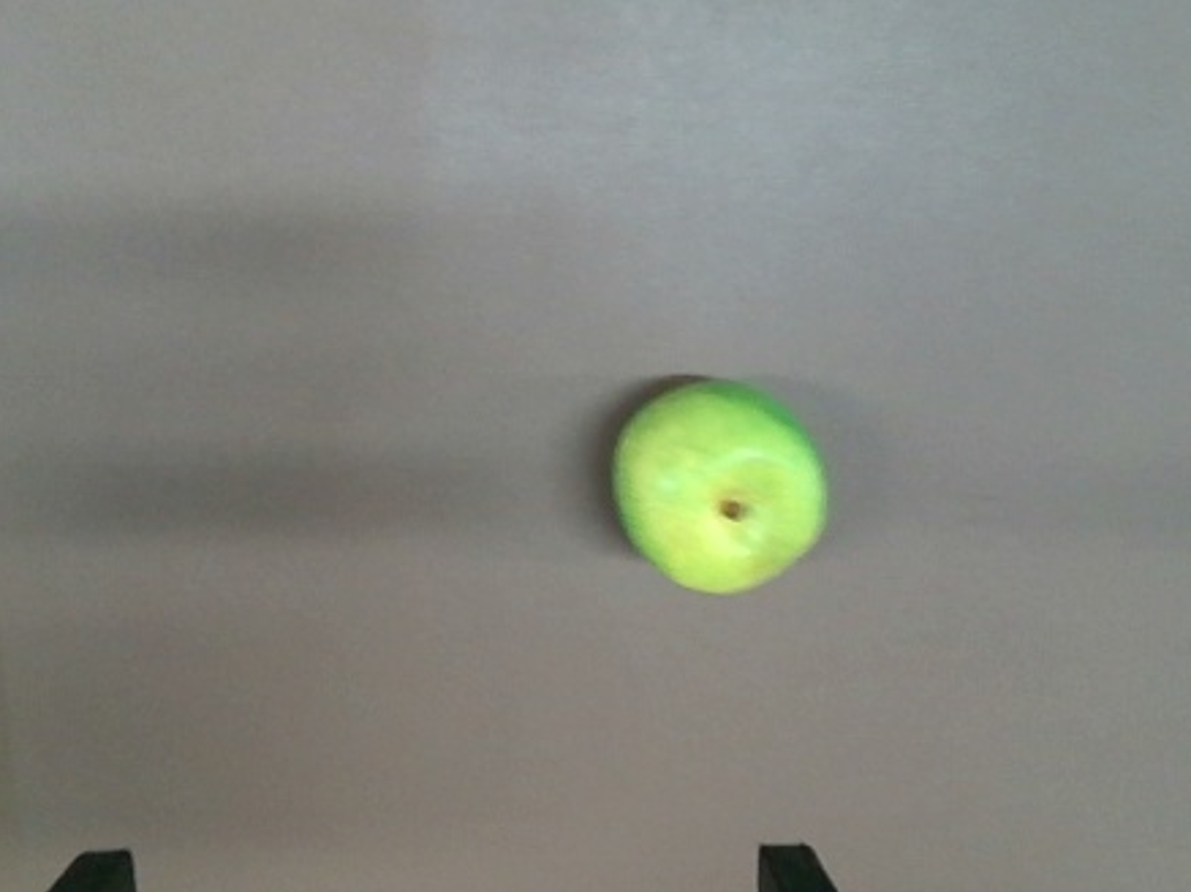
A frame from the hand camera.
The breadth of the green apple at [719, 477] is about seven centimetres.
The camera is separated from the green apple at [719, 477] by thirty-nine centimetres.
